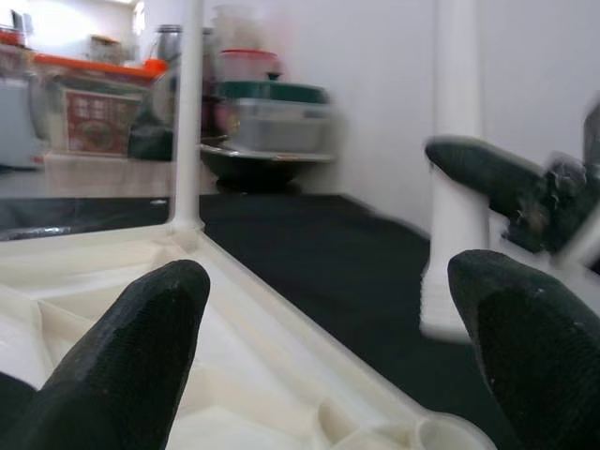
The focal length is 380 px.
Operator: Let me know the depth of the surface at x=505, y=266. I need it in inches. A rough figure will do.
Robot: 3 inches
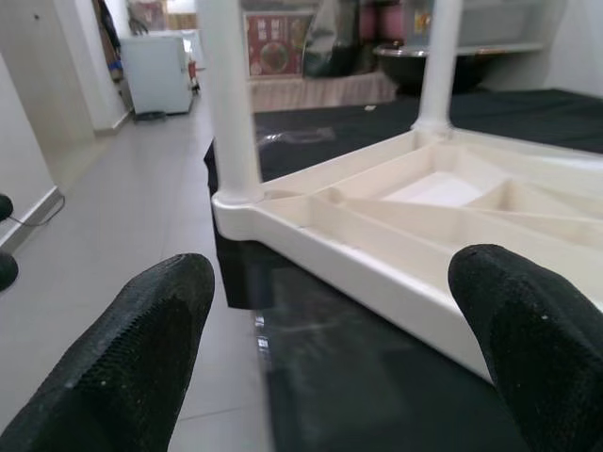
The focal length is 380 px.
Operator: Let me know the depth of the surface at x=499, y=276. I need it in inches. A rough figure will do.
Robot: 3 inches
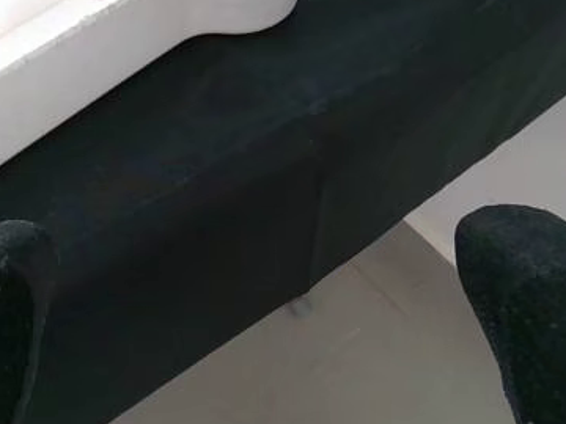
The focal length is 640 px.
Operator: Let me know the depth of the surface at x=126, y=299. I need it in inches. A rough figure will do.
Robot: 8 inches
